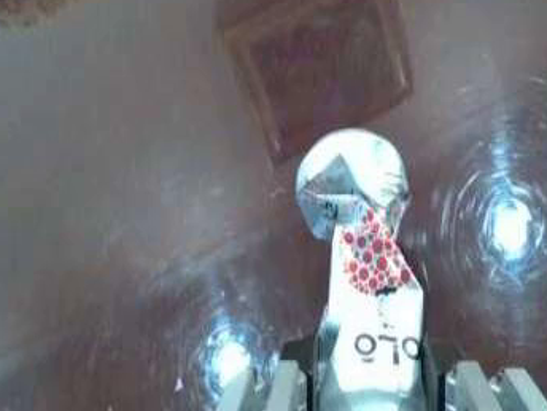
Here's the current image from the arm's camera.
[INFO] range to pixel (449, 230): 28.7 cm
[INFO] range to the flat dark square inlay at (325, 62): 40.4 cm
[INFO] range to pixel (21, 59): 60.0 cm
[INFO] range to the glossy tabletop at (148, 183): 41.0 cm
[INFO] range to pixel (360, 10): 42.1 cm
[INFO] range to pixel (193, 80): 45.8 cm
